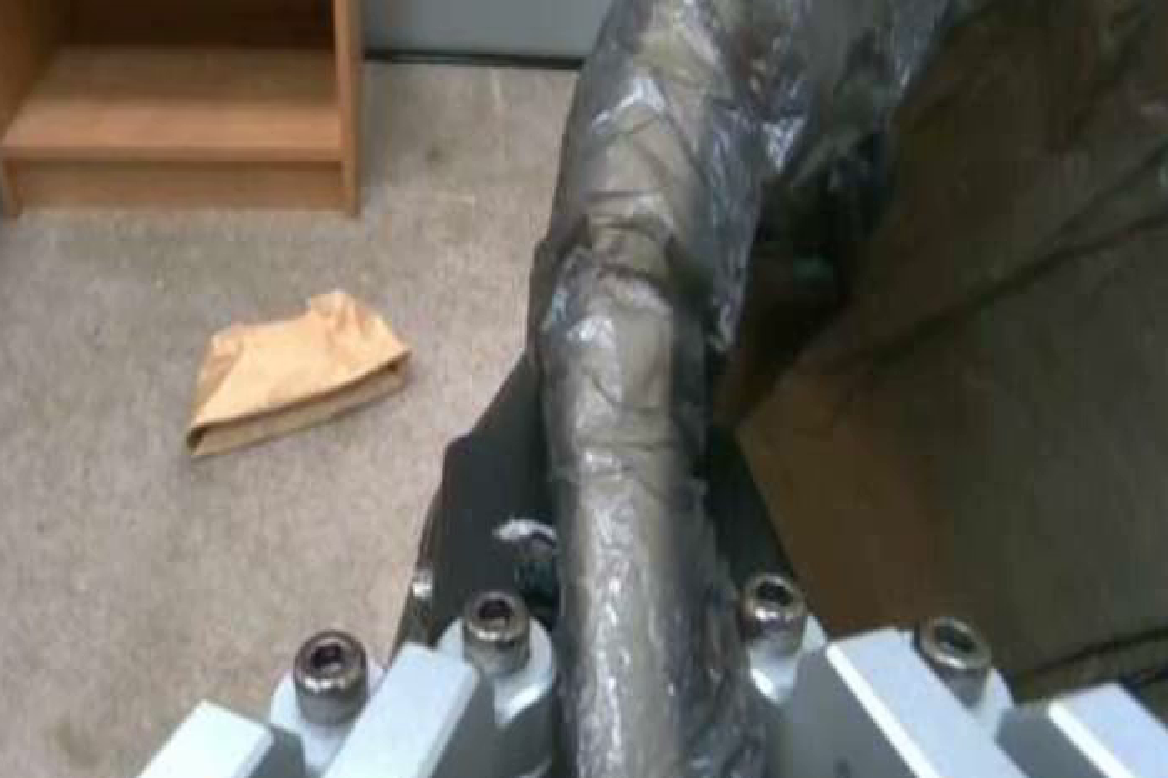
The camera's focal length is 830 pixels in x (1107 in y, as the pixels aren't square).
> Estimate the actual length of the brown paper. (in mm) Format: JSON
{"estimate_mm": 180}
